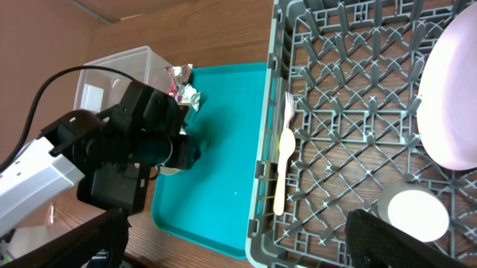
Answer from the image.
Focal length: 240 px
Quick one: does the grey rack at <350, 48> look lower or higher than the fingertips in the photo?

higher

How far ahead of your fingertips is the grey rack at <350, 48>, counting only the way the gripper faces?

approximately 39.5 cm

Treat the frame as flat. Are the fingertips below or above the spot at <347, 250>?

above

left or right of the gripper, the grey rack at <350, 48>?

right

